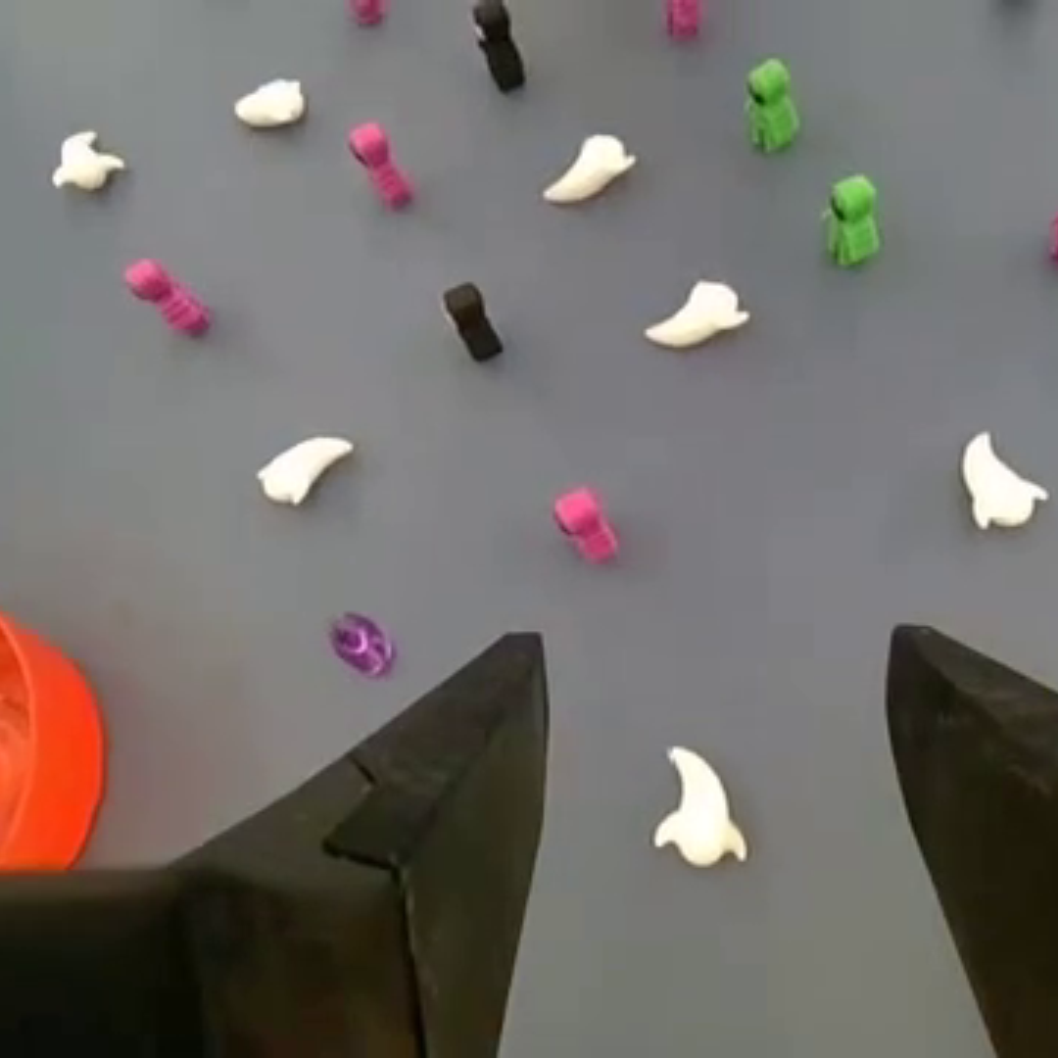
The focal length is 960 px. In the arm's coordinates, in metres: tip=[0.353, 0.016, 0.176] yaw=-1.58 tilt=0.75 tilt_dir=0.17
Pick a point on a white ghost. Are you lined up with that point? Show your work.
White ghost: pixel (700, 809)
Where the gripper would land, going straight down: (758, 822)
Gap right in the picture ≈ -0.015 m
Gap up in the picture ≈ 0.003 m
Picture right, in the arm's axes = (cos(yaw), sin(yaw)) = (cos(-1.58), sin(-1.58)) = (-0.009, -1.000)
Picture up, in the arm's axes = (-sin(yaw), cos(yaw)) = (1.000, -0.009)
Move = gap right × picture right + gap up × picture up = -0.015 × (-0.009, -1.000) + 0.003 × (1.000, -0.009) = (0.003, 0.015) m
Target = tip + move = (0.353, 0.016) + (0.003, 0.015) = (0.356, 0.031) m
Length of the move = √(0.003² + 0.015²) = 0.015 m
Lined up (within 0.02 m)? 0.015 < 0.02, so yes
